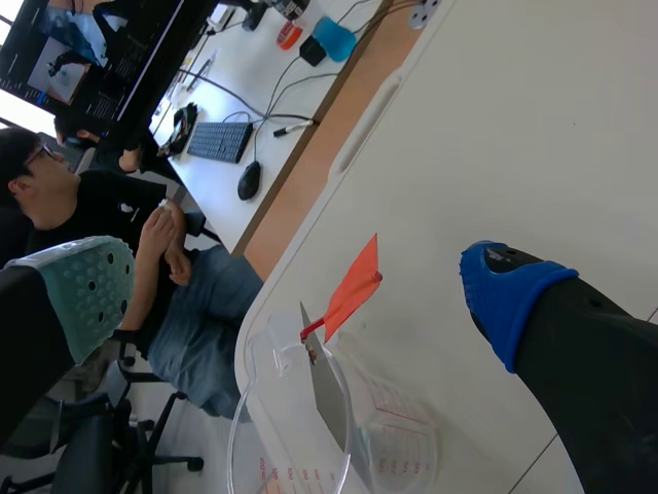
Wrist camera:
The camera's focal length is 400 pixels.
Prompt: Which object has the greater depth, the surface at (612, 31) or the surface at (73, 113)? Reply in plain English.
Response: Looking at the surface at (612, 31) and the surface at (73, 113), the one further back is the surface at (73, 113).

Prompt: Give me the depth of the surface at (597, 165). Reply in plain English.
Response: The estimated depth of the surface at (597, 165) from the camera is 0.224 m.

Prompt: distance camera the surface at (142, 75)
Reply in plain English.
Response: The surface at (142, 75) lies at roughly 1.133 m from the camera.

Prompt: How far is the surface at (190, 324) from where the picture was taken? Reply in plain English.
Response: The z-distance from the camera to the surface at (190, 324) is 1.220 m.

